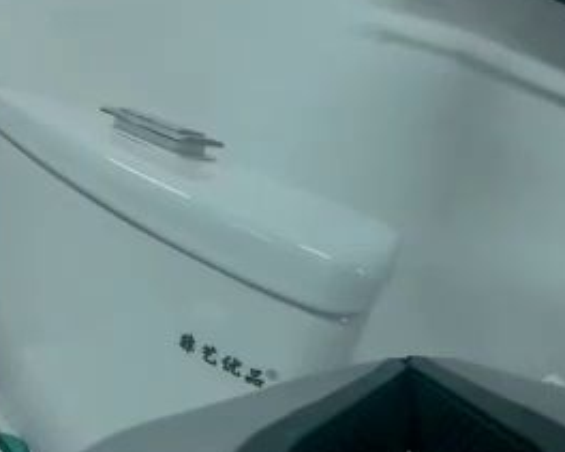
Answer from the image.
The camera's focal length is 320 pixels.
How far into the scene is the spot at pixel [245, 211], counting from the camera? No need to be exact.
6in.
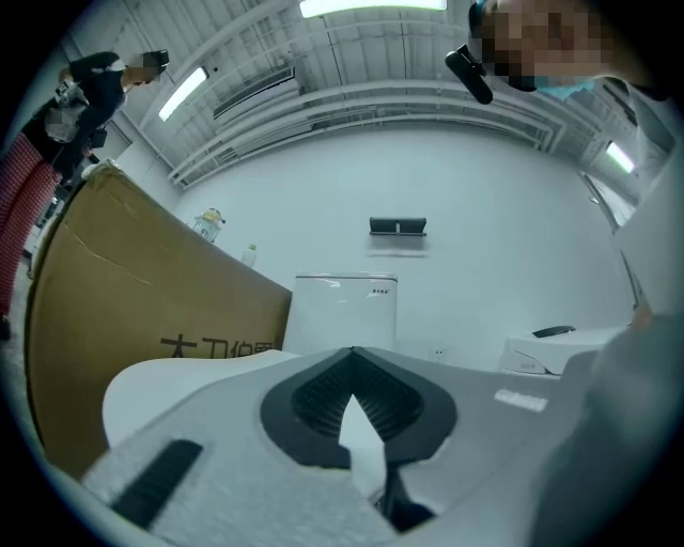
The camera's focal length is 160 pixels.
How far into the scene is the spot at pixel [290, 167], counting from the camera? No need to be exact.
56in.
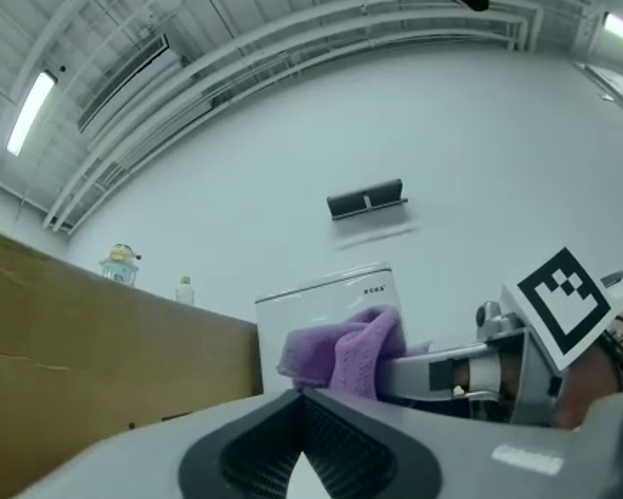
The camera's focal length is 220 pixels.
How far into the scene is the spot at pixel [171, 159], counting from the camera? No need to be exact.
69in.
